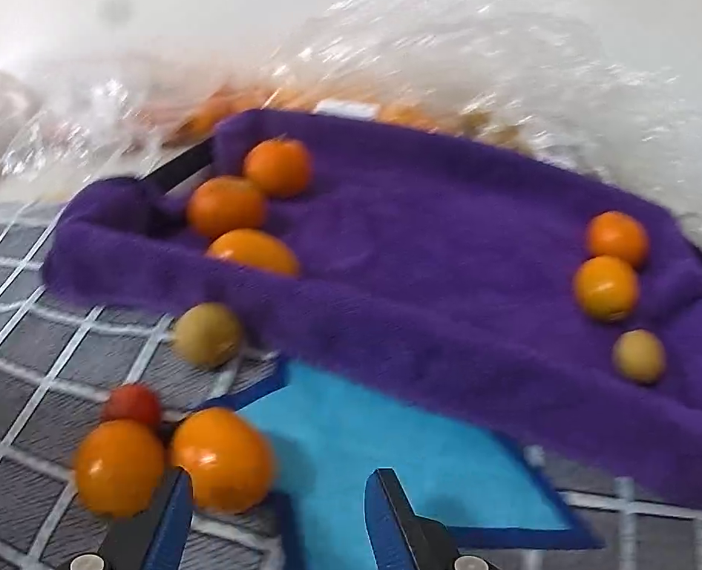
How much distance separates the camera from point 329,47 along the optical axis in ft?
1.240

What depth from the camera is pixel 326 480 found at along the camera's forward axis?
0.146 metres

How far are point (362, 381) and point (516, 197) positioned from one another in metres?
0.198

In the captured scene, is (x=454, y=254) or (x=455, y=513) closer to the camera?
(x=455, y=513)

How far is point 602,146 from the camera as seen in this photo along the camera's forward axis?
325 millimetres

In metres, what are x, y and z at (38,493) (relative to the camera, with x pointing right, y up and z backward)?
(-0.114, -0.074, -0.126)

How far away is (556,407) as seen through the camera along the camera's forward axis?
0.149m

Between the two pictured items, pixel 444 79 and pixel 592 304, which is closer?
pixel 592 304

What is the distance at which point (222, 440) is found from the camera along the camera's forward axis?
0.128m

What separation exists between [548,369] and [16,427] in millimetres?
210

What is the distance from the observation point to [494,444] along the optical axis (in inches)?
6.34

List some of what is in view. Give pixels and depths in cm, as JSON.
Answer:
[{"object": "purple towel", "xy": [417, 273], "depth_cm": 23.3}, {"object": "small yellow-green fruit", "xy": [637, 357], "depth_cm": 17.3}]

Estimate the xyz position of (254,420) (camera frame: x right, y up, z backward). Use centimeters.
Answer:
(-3.6, -5.1, -16.3)

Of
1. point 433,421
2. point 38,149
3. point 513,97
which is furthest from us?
point 513,97

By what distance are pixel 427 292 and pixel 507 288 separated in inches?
1.76

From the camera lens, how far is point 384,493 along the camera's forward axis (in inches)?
3.86

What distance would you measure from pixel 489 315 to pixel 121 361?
17.1 cm

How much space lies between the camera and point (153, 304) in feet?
0.657
